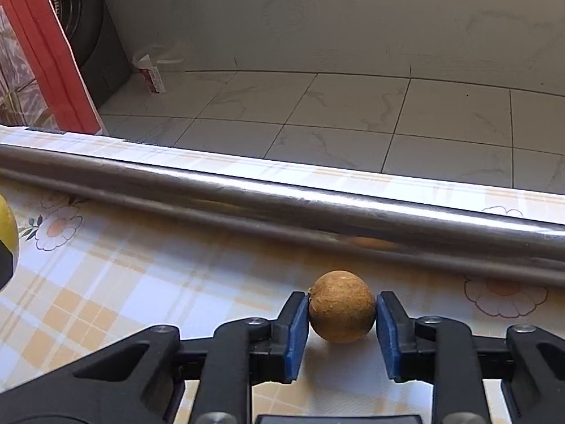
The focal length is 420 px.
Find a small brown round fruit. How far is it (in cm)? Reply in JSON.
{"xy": [340, 300], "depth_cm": 13.5}
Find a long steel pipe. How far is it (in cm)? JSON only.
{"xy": [551, 254], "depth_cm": 16.0}
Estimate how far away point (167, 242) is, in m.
0.21
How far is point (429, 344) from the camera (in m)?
0.10
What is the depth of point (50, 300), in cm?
19.2
